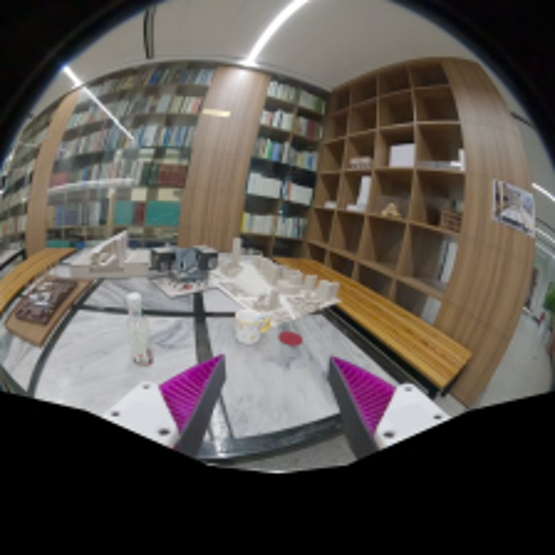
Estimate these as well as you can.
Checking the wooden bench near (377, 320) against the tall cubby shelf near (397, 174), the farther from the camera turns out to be the tall cubby shelf.
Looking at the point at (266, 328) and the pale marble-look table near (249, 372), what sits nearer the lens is the pale marble-look table near (249, 372).
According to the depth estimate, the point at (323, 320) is 97.4 cm from the camera.
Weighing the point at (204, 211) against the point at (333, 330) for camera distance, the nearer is the point at (333, 330).
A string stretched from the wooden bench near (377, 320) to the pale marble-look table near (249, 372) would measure 96.5 cm.
